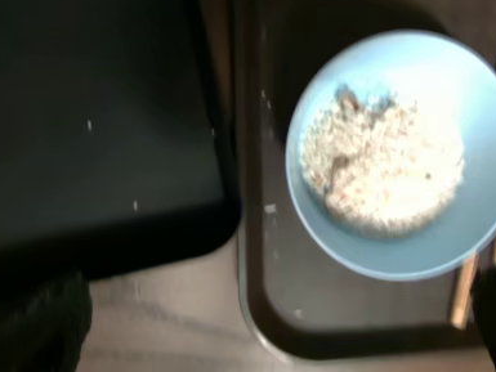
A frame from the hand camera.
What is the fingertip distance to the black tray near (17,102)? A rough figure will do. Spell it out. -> eight inches
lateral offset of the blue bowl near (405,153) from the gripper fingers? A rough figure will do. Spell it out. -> right by three inches
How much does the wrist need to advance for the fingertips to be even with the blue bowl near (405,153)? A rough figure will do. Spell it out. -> six inches
